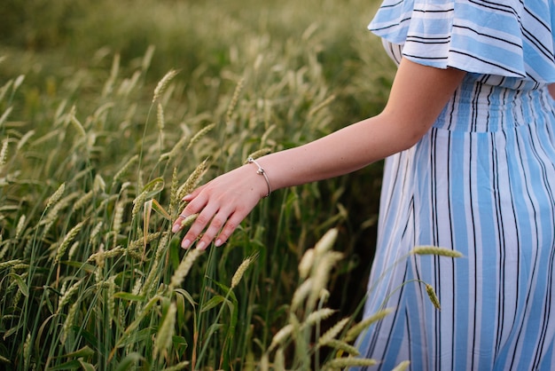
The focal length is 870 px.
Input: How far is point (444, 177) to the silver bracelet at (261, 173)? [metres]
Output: 0.34
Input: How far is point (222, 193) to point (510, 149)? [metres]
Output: 0.50
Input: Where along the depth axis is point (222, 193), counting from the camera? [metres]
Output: 1.30
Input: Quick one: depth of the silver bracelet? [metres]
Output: 1.34
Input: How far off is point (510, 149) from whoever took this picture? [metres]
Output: 1.46
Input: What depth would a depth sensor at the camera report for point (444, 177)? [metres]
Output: 1.47
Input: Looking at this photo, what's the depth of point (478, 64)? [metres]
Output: 1.32
